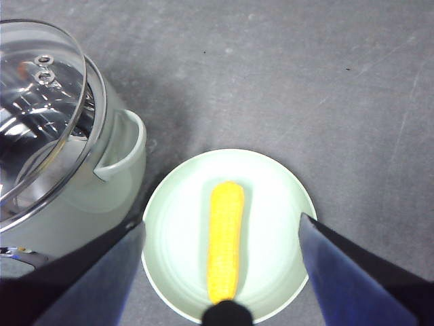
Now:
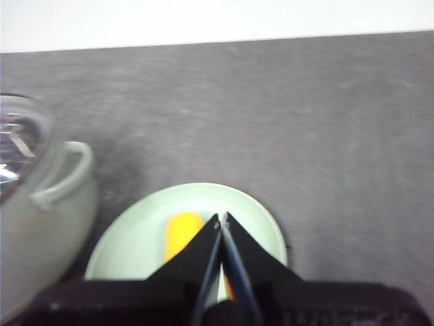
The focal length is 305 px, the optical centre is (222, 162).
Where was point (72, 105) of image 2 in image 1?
[109, 26]
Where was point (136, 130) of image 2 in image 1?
[177, 69]
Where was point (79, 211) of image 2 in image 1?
[133, 174]
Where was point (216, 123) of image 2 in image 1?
[262, 71]
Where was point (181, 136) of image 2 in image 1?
[224, 83]
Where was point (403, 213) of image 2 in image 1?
out of view
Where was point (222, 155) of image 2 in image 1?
[266, 113]
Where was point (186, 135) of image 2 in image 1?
[229, 83]
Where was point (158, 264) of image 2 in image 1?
[201, 222]
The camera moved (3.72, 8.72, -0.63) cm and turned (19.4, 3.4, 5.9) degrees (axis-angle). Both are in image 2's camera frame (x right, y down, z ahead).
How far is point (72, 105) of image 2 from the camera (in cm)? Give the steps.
Match in image 1: (109, 26)
Lens distortion: small
Without the rotation = (109, 26) rotated by (-19.4, -3.4, -5.9) degrees = (90, 148)
Shift in y = 148 - 105 = 43 px
Pixels from centre = 148 - 162 = -14 px
Depth = (focal length · move down - pixels from centre · move ahead) / shift = (305 · 8.72 - (-14) · (-0.63)) / 43 = (2659.6 - 8.82) / 43 = 2650.78 / 43 = 61.6 cm
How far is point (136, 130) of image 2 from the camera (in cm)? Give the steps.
Match in image 1: (177, 69)
Lens distortion: small
Without the rotation = (177, 69) rotated by (-19.4, -3.4, -5.9) degrees = (157, 180)
Shift in y = 180 - 130 = 50 px
Pixels from centre = 180 - 162 = 18 px
Depth = (focal length · move down - pixels from centre · move ahead) / shift = (305 · 8.72 - 18 · (-0.63)) / 50 = (2659.6 - (-11.34)) / 50 = 2670.94 / 50 = 53.4 cm
